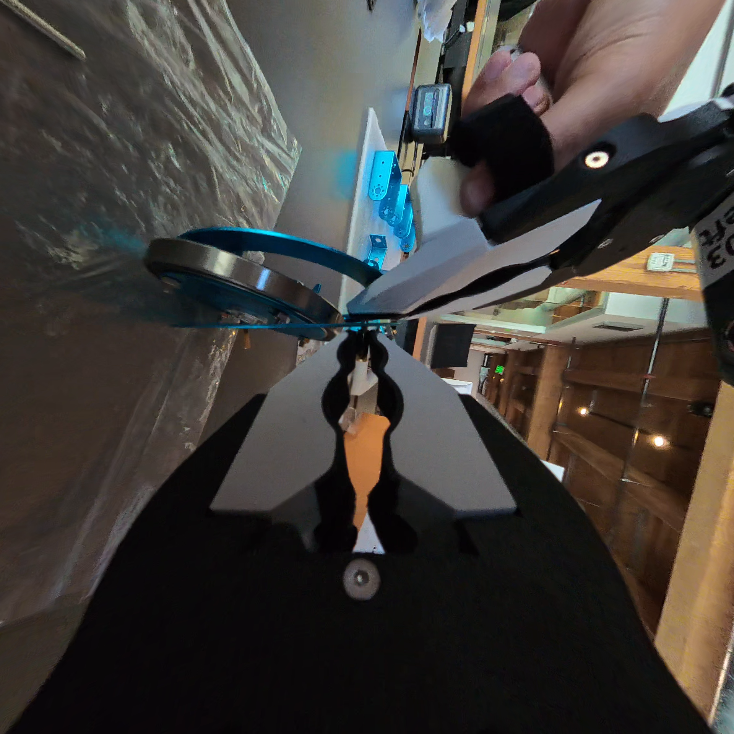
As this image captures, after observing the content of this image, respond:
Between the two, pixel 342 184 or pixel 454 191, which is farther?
pixel 342 184

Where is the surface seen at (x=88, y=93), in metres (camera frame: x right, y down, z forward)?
(-0.108, -0.106, 0.120)

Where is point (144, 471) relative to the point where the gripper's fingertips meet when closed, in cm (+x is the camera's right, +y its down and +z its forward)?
(-12.4, 7.3, 2.0)

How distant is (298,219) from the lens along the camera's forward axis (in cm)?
27.0

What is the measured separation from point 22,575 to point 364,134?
17.97 inches

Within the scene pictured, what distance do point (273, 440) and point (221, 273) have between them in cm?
7.0

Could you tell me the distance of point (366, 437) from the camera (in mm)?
496

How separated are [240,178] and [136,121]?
0.07 m

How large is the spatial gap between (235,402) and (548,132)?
23.5 cm

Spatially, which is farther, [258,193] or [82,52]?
[258,193]

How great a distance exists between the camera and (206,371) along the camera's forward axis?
202 millimetres

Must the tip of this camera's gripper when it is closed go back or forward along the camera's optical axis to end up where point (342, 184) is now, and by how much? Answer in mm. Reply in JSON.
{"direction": "forward", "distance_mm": 187}

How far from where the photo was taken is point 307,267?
0.983ft

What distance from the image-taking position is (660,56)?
0.11 meters

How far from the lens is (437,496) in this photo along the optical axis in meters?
0.07

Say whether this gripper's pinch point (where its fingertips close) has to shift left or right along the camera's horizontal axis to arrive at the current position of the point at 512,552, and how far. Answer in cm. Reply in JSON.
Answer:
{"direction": "right", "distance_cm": 2.8}

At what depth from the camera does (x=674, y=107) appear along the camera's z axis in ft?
9.74

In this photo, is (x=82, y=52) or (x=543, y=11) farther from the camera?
(x=543, y=11)

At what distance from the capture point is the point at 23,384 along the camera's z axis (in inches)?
4.62

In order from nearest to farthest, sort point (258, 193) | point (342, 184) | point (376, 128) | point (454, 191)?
point (454, 191)
point (258, 193)
point (342, 184)
point (376, 128)

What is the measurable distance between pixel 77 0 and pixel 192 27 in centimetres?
5.7

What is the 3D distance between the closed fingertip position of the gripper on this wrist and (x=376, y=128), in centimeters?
37.1

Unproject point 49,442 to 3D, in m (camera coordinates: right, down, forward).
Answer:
(-0.132, 0.032, 0.128)

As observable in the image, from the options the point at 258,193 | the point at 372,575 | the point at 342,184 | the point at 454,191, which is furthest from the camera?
the point at 342,184

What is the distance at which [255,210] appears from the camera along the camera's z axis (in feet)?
0.71

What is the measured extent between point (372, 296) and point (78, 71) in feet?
0.45

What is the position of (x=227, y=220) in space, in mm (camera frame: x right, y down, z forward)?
(-89, -93, 196)
